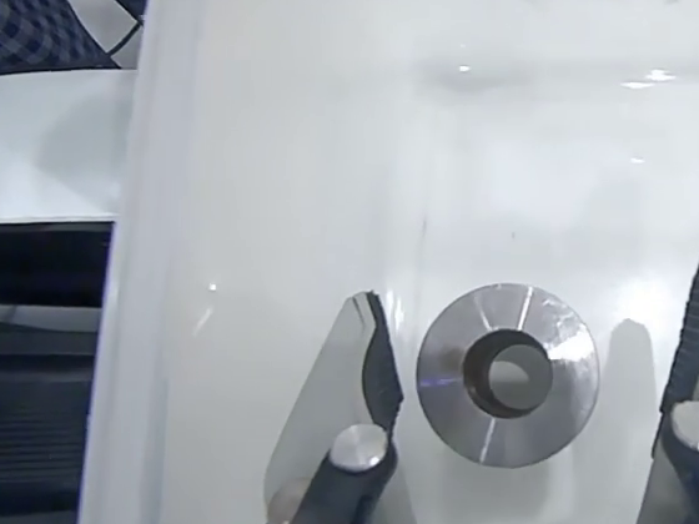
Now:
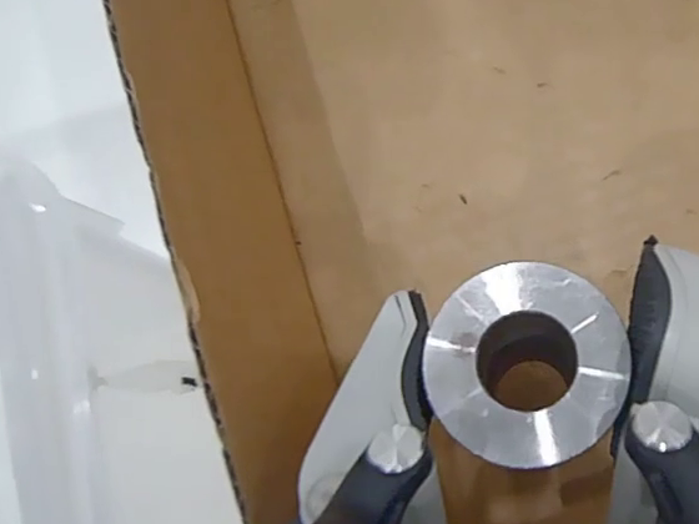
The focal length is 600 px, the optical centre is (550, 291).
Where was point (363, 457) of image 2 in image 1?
on the gripper
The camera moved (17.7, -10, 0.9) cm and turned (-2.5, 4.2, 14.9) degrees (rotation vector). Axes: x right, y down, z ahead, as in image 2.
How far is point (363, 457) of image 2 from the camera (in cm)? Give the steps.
Match in image 1: it moves with the camera, so can't triangulate
Depth ≈ 8.7 cm
